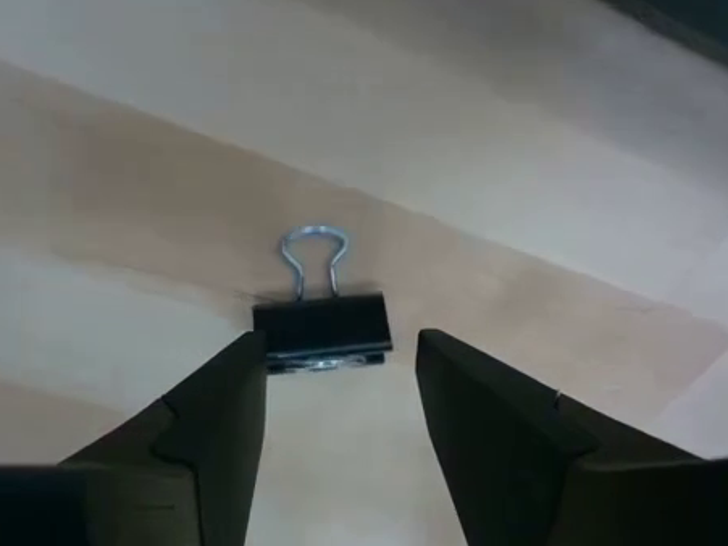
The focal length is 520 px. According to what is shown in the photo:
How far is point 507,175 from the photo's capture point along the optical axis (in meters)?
0.12

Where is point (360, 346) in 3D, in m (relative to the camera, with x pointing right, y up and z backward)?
(-0.001, -0.018, -0.128)

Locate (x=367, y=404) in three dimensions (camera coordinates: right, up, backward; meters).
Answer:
(0.000, -0.038, -0.153)

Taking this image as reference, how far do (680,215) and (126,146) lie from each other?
0.408 feet

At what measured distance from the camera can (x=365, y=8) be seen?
0.09 metres

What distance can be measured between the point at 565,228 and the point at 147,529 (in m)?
0.11

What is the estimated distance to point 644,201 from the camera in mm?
126

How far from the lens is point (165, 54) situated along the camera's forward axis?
3.66 inches

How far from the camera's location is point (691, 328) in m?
0.15

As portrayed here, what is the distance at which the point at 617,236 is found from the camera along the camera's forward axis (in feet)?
0.43

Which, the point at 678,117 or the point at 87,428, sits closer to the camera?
the point at 678,117

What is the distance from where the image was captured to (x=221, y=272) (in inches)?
4.78

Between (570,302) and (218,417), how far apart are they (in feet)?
0.34

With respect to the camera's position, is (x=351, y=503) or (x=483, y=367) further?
(x=351, y=503)

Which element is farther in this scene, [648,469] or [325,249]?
[325,249]

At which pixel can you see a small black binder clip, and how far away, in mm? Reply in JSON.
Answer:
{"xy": [322, 331], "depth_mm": 127}

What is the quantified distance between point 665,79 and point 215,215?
95 millimetres

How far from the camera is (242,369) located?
83mm
